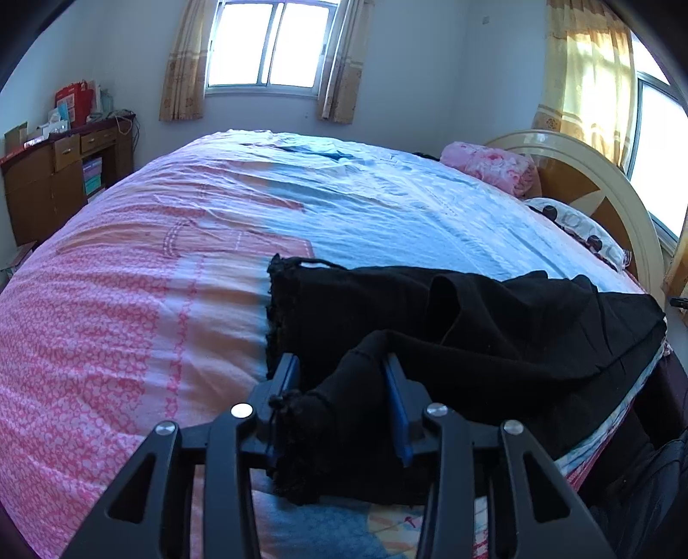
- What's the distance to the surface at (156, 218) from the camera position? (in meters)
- 0.210 meters
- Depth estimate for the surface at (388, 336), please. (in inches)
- 4.4 inches
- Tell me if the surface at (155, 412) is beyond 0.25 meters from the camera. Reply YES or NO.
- NO
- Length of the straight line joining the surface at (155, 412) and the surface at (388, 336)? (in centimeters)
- 12.3 centimeters
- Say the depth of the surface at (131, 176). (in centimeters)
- 32.4 centimeters
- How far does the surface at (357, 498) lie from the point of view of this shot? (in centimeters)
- 10.2 centimeters
